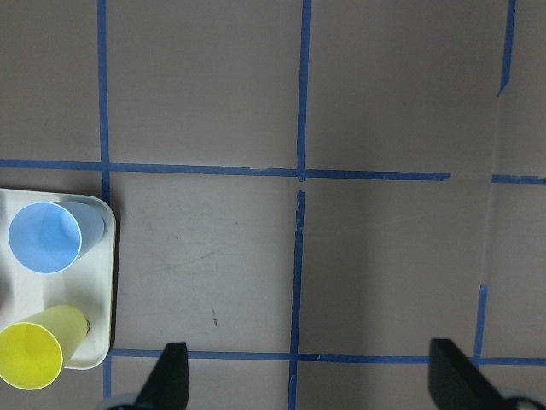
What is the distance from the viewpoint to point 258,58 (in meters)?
0.472

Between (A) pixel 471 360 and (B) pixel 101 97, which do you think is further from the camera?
(A) pixel 471 360

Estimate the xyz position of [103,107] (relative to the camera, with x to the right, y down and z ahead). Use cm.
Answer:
(-20.7, -11.9, 47.6)

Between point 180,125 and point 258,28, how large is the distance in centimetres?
14.7

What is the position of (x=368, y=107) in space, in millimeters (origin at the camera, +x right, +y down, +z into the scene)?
(113, -120, 481)

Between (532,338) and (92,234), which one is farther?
(532,338)

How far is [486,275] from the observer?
1.668ft

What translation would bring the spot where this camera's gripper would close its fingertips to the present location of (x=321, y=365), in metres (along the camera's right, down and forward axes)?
(0.048, 0.150, 0.359)

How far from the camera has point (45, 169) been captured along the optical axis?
0.484 metres

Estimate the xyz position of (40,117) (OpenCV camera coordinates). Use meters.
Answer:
(-0.283, -0.107, 0.476)

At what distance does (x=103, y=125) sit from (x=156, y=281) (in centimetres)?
20.3

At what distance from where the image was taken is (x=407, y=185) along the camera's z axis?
0.493 meters

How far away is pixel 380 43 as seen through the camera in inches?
18.58

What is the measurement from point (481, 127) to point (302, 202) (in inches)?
9.36

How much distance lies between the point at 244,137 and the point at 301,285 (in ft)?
0.654

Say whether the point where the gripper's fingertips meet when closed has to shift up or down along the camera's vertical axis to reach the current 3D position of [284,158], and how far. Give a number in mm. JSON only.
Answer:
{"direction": "up", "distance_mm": 116}

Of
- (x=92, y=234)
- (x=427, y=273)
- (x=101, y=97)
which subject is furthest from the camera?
(x=427, y=273)

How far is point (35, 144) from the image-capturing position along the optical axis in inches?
18.90

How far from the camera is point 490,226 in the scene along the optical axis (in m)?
0.501

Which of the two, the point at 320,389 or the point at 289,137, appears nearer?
the point at 289,137

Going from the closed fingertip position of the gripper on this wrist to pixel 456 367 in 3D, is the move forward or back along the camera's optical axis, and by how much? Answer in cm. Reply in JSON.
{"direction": "back", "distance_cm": 3.7}

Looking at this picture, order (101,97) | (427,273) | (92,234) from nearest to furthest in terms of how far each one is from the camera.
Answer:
(92,234) < (101,97) < (427,273)

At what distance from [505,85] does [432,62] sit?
0.095m

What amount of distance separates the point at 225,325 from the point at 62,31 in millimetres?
407

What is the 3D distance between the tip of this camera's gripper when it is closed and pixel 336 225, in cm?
34.5

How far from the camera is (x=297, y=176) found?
48.9 centimetres

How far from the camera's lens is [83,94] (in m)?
0.474
